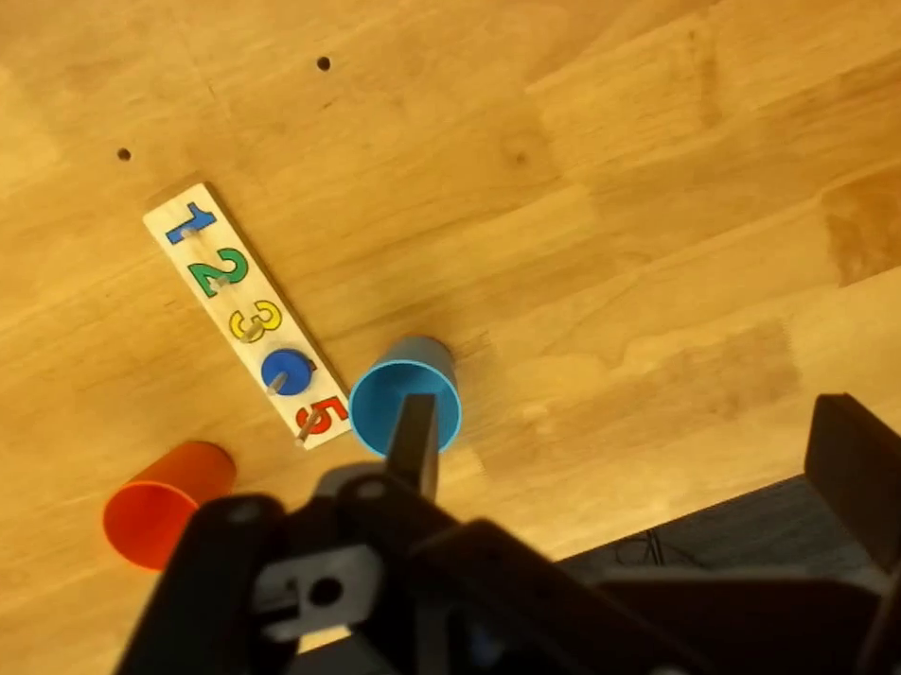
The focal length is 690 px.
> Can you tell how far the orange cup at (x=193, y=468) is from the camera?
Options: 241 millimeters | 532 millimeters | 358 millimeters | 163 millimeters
532 millimeters
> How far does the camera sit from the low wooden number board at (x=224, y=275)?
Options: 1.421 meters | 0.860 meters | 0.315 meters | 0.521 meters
0.521 meters
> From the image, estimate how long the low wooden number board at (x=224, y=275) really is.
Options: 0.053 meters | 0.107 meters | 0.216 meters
0.216 meters
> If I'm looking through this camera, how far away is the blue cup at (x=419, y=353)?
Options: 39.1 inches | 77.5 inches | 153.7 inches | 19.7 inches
19.7 inches
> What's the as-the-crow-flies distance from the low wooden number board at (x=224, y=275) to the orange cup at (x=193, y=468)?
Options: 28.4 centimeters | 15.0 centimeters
15.0 centimeters
